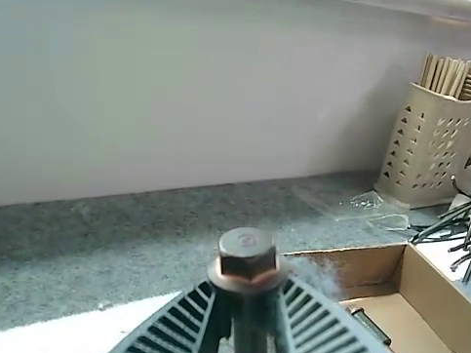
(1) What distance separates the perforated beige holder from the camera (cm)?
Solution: about 57.3 cm
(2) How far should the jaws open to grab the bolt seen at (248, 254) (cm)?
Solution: about 1.5 cm
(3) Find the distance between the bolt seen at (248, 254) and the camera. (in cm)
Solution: about 11.2 cm
